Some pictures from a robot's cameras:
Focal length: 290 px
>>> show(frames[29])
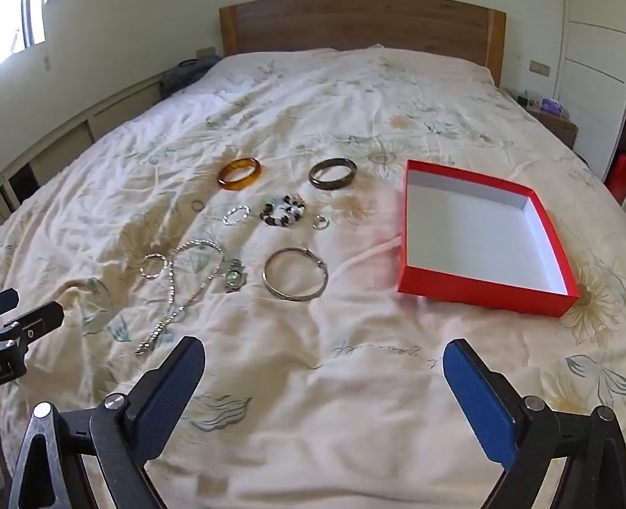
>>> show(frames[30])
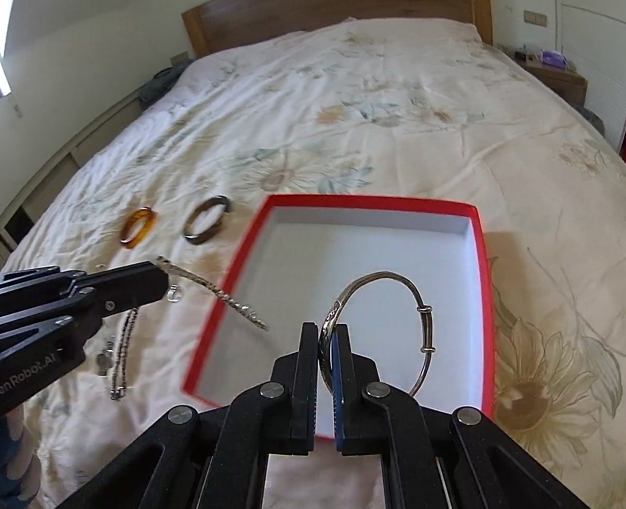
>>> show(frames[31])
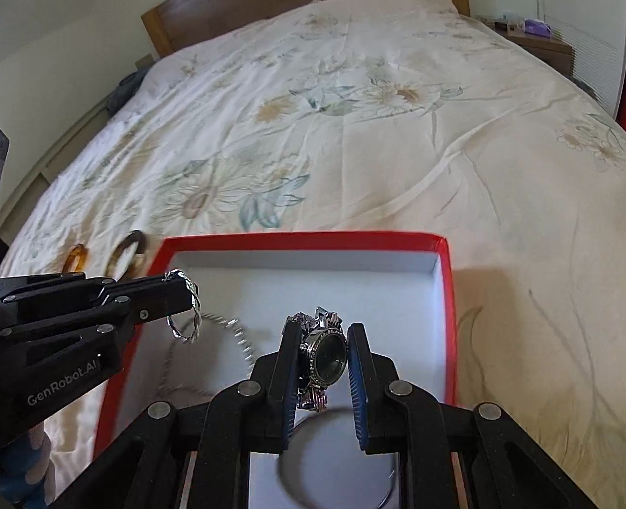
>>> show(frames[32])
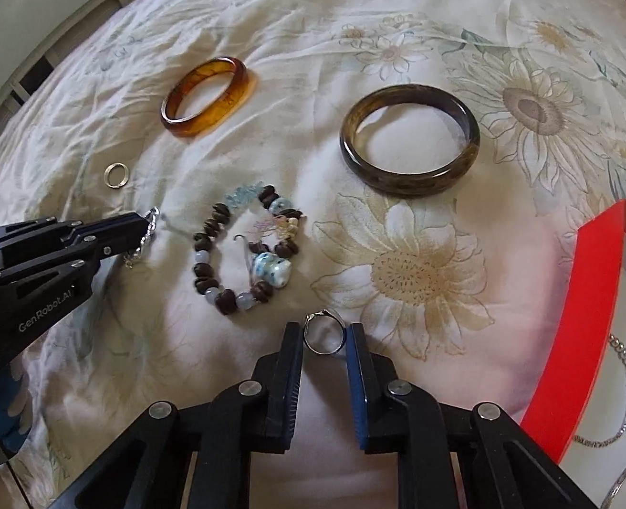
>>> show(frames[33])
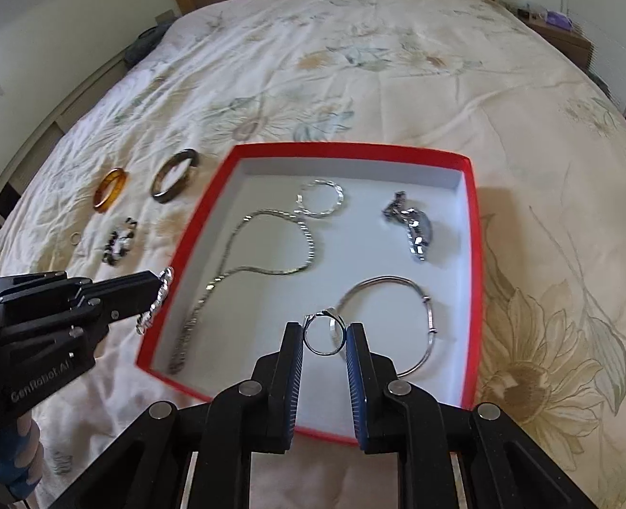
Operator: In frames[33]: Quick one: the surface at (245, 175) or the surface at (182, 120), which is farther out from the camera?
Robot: surface at (182, 120)
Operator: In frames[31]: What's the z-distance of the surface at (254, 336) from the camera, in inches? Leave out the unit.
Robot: 7.6
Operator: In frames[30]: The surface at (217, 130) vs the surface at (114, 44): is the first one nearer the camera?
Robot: Yep
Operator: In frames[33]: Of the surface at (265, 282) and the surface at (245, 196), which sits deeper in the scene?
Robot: surface at (245, 196)
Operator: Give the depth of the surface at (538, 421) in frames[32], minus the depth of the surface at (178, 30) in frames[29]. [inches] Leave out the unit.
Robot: -59.0
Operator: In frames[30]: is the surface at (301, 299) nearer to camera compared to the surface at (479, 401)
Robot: Nope
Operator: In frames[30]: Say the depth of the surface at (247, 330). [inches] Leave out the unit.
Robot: 9.9
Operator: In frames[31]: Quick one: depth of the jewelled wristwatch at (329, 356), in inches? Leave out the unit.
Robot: 4.4
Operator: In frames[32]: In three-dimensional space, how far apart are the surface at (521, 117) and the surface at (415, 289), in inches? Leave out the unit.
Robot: 5.7
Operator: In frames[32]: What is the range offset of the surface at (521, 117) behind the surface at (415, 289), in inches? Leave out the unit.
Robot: 0.9
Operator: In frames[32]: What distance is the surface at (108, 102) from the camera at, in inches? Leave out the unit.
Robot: 8.5
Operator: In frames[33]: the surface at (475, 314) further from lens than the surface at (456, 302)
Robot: Nope
